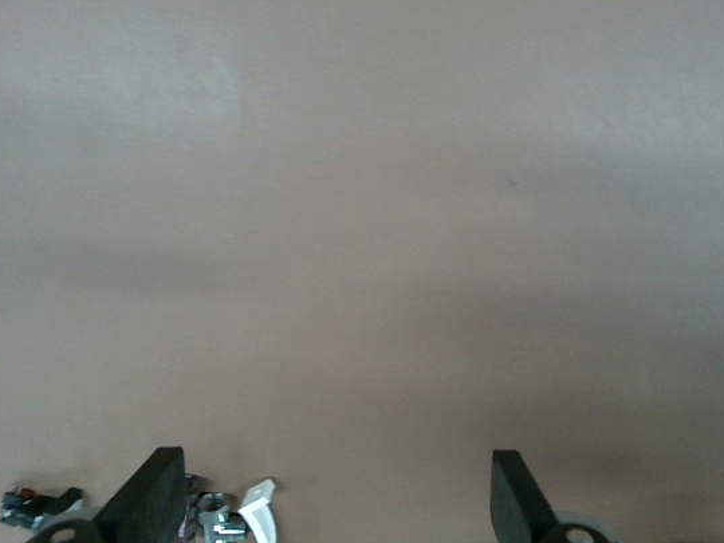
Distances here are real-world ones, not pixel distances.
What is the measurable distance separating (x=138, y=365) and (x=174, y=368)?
29 millimetres

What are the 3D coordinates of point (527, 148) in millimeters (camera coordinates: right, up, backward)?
(113, 84, -355)

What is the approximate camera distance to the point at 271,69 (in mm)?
346

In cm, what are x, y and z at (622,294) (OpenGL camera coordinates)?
(19.4, -1.7, -38.1)

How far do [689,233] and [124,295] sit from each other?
419 mm

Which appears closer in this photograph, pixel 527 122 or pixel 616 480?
pixel 527 122

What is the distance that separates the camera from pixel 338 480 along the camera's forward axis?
43.3 centimetres

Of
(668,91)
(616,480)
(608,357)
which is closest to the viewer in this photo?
(668,91)

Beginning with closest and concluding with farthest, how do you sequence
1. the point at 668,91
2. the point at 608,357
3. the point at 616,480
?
the point at 668,91
the point at 608,357
the point at 616,480

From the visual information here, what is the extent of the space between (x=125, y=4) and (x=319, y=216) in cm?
18.4

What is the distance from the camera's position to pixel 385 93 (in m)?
0.348

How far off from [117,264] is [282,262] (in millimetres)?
123

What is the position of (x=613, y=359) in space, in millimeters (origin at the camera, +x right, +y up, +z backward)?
(195, -68, -396)

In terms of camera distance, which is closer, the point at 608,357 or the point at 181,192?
the point at 181,192

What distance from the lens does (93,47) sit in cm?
34.6

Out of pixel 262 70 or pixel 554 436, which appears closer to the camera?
pixel 262 70

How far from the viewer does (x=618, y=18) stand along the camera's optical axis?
0.331 metres

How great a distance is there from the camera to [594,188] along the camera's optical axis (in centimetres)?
36.1

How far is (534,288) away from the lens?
0.382 meters

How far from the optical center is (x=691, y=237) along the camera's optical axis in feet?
1.207

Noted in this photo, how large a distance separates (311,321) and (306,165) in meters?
0.115

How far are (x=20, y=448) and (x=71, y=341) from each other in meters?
0.115

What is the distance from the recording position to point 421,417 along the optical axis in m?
0.414
